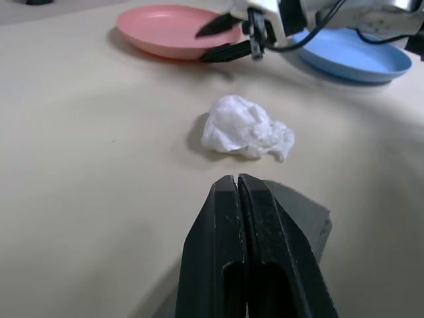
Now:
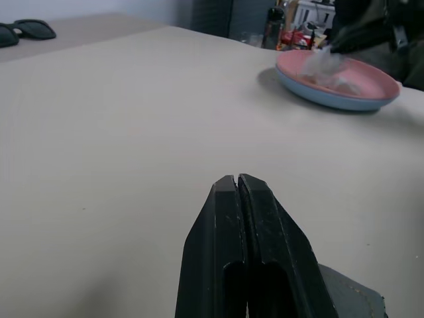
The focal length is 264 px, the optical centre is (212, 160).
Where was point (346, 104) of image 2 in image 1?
[360, 76]
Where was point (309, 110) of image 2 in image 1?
[323, 80]
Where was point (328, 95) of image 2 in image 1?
[342, 66]
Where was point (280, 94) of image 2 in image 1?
[298, 63]
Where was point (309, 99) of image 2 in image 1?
[325, 70]
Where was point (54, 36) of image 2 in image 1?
out of view
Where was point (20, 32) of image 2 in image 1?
out of view
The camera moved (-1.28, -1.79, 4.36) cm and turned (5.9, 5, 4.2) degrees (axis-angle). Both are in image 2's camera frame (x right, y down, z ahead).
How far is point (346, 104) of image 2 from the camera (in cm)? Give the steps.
In image 1: (360, 76)
Lens distortion: small
Without the rotation = (360, 76) rotated by (-5.9, -5, -4.2) degrees = (322, 99)
Parallax in x = 322 - 346 = -24 px
Pixels from centre = 322 - 212 = 110 px
Depth = (focal length · move right - pixels from centre · move ahead) / parallax = (264 · (-1.28) - 110 · 4.36) / (-24) = (-337.92 - 479.6) / (-24) = -817.52 / (-24) = 34.1 cm
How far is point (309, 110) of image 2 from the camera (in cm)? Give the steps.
In image 1: (323, 80)
Lens distortion: small
Without the rotation = (323, 80) rotated by (-5.9, -5, -4.2) degrees = (290, 104)
Parallax in x = 290 - 309 = -19 px
Pixels from centre = 290 - 212 = 78 px
Depth = (focal length · move right - pixels from centre · move ahead) / parallax = (264 · (-1.28) - 78 · 4.36) / (-19) = (-337.92 - 340.08) / (-19) = -678 / (-19) = 35.7 cm
